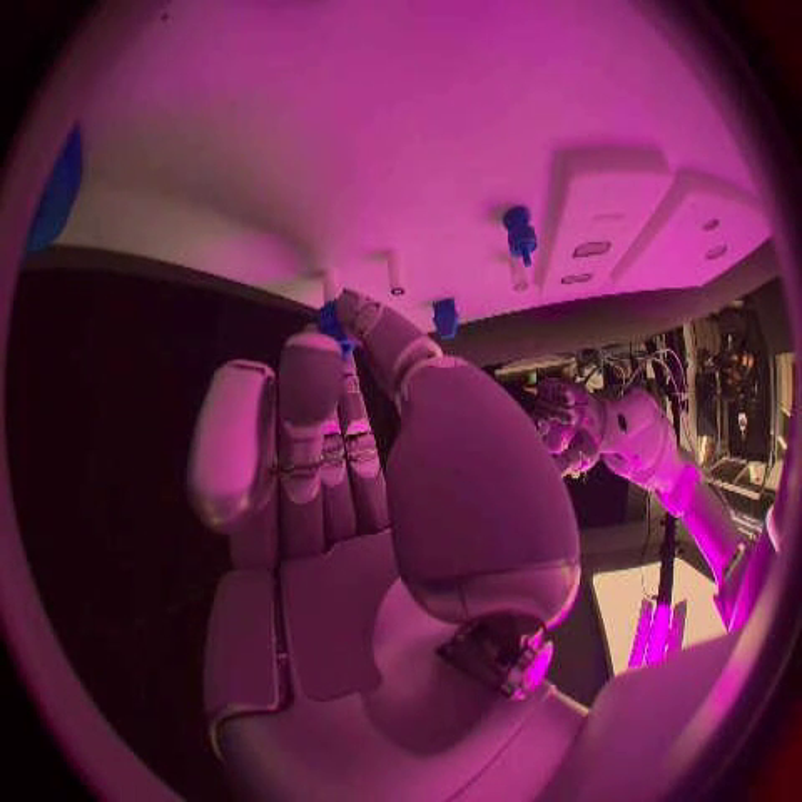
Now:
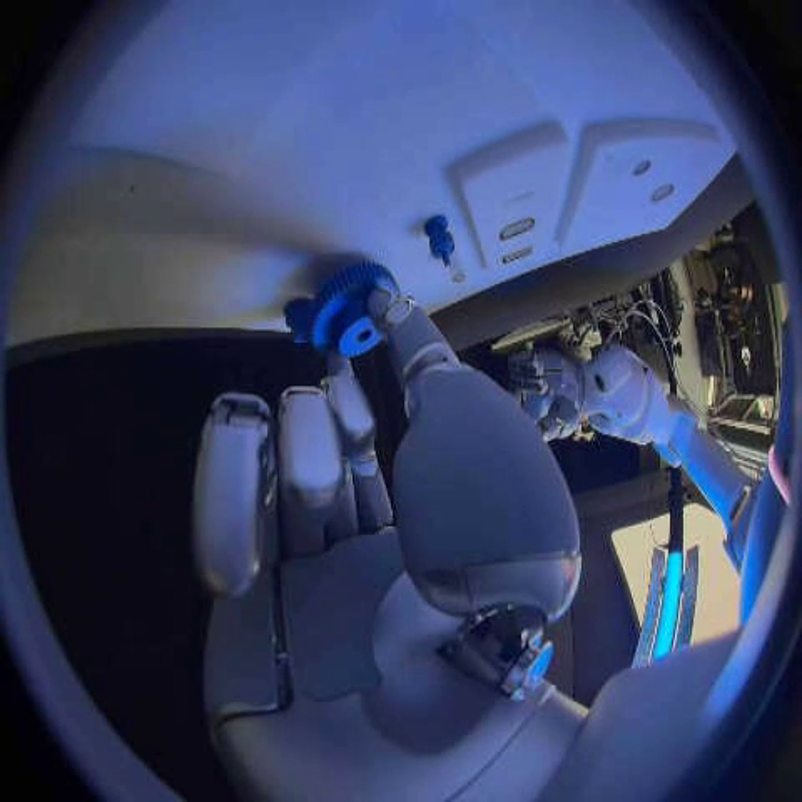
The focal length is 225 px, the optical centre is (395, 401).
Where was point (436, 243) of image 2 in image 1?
[517, 236]
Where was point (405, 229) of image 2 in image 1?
[484, 212]
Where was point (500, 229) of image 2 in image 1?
[577, 244]
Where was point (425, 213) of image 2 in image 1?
[512, 199]
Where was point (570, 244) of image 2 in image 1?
[624, 281]
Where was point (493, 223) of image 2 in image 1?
[575, 234]
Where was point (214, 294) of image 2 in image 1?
[228, 226]
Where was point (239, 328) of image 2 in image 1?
[250, 286]
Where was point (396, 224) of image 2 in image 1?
[477, 204]
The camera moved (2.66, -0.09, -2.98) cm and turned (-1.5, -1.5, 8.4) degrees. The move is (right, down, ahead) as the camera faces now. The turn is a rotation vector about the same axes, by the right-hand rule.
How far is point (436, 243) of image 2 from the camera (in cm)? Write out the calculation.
Same point in image 1: (517, 236)
Lens distortion: too large to triangulate
Depth by eye: about 10.9 cm
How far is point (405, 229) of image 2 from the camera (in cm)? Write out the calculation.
Same point in image 1: (484, 212)
Lens distortion: too large to triangulate
Depth by eye: about 11.0 cm
